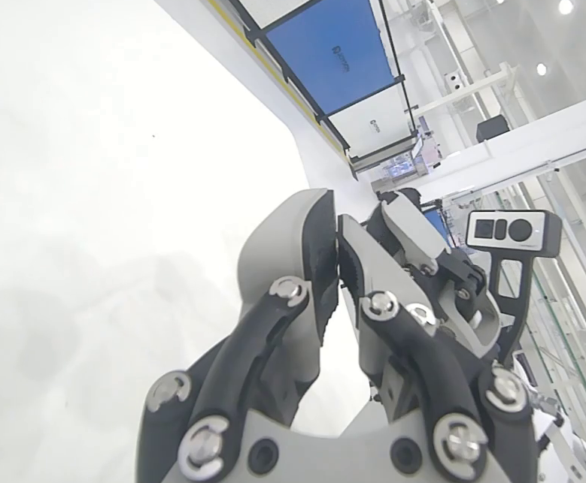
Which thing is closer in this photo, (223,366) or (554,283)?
(223,366)

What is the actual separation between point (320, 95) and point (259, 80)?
54.2 cm

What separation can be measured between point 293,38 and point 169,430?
211.7cm

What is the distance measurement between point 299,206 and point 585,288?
17.800 ft

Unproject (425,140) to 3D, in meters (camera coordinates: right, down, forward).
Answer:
(1.441, -1.106, 3.322)

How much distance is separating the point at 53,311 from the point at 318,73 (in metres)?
2.198

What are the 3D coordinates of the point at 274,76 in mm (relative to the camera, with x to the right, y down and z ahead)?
(-106, -1087, 2047)

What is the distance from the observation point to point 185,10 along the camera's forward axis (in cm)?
139.2

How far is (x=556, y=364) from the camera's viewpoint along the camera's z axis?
4327 millimetres

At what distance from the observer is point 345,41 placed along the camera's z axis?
185.1 centimetres

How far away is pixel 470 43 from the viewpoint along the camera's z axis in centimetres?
383.0

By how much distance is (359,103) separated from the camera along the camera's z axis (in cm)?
243.8

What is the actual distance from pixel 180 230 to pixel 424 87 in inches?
176.42

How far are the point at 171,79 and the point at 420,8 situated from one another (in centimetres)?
476.5

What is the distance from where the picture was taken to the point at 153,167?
32.6 cm

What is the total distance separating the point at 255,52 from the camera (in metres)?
1.870

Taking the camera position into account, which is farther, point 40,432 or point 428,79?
point 428,79

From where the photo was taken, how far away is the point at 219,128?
455mm

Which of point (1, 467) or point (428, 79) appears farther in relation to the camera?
point (428, 79)

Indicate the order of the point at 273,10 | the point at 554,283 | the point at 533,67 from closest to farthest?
1. the point at 273,10
2. the point at 533,67
3. the point at 554,283

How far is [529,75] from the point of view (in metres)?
3.463

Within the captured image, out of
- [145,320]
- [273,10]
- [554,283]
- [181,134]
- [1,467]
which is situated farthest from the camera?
[554,283]

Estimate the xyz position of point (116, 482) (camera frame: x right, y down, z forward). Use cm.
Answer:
(-10.1, 13.8, 23.3)
